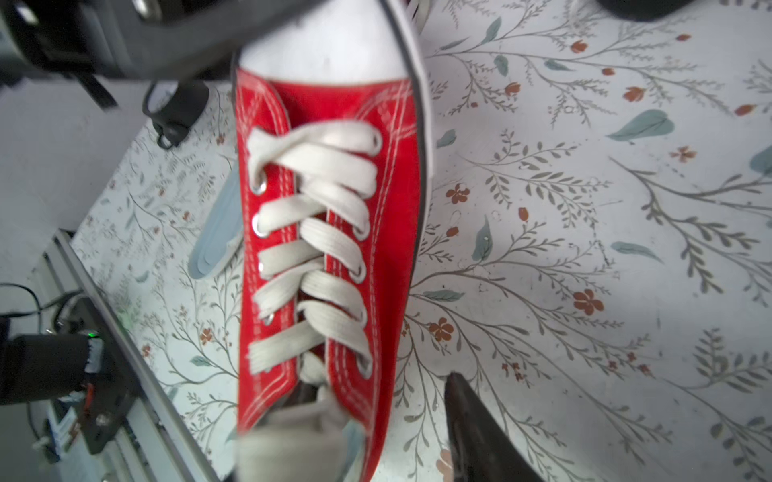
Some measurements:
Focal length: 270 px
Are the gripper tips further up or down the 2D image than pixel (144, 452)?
Up
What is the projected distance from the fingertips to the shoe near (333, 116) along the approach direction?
About 0.045m
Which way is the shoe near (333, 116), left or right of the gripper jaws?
Left
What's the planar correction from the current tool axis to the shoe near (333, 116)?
Left by 0.019m, then up by 0.080m
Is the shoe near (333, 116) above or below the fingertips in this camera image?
Above
